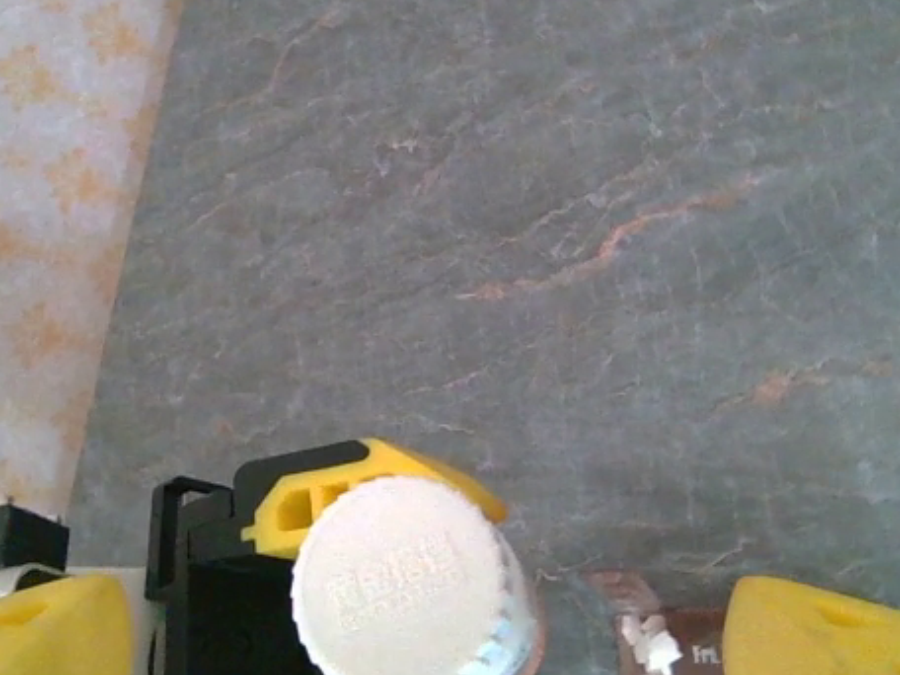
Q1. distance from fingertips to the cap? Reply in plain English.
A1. It measures 2.0 inches.

